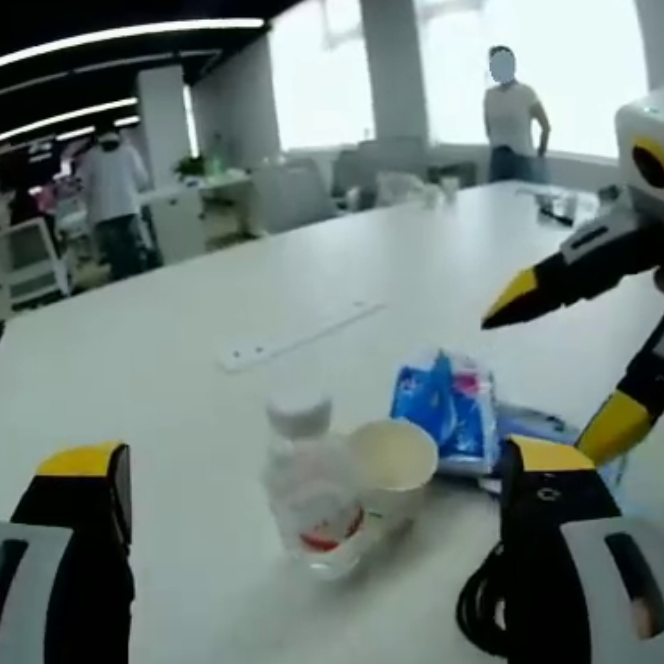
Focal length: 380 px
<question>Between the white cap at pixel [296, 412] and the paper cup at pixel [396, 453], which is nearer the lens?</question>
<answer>white cap</answer>
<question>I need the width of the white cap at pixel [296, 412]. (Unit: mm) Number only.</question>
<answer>30</answer>
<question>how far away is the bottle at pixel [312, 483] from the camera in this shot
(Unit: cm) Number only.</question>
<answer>18</answer>
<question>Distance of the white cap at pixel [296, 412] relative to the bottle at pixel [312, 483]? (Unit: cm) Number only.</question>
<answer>4</answer>
